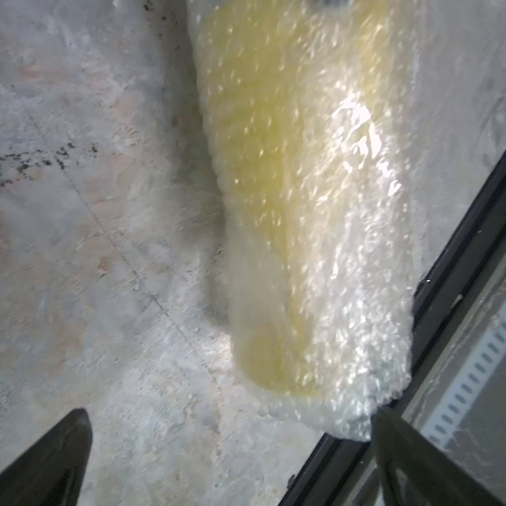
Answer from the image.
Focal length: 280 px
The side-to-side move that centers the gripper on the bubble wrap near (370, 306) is 6 centimeters to the right.
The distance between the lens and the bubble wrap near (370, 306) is 13 centimeters.
